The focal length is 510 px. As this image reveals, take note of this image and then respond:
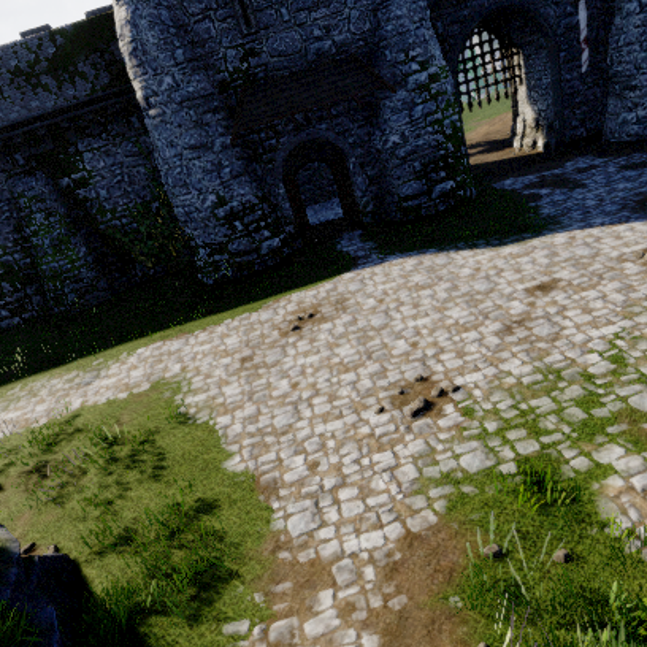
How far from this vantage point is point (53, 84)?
20129 mm

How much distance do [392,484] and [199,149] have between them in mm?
15191

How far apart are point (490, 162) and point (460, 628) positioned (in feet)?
85.6

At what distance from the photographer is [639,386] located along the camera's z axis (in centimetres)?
804

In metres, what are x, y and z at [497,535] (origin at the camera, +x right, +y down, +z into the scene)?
(2.22, 2.70, 6.40)

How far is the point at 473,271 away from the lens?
540 inches

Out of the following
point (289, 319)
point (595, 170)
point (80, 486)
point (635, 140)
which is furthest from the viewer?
point (635, 140)

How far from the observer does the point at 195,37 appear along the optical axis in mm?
18045

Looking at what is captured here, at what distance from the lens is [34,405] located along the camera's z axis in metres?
14.4

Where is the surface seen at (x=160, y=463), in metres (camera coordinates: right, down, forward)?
(-3.17, 2.76, 9.93)

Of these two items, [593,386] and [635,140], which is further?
[635,140]

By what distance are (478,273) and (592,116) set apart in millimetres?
16832

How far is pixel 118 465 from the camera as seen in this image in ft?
33.8

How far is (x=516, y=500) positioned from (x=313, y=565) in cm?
288

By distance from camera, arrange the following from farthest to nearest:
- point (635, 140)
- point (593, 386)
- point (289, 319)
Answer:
1. point (635, 140)
2. point (289, 319)
3. point (593, 386)

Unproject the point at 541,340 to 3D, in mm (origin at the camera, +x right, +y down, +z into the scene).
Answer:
(4308, 337, 9951)

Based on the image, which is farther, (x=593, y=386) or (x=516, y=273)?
(x=516, y=273)

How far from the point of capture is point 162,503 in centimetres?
885

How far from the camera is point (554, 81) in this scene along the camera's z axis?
77.8 feet

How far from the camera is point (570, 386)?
852 cm

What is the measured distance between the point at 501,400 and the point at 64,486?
8.65 meters

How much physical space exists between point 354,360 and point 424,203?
453 inches

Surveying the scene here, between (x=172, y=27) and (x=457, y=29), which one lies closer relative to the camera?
(x=172, y=27)
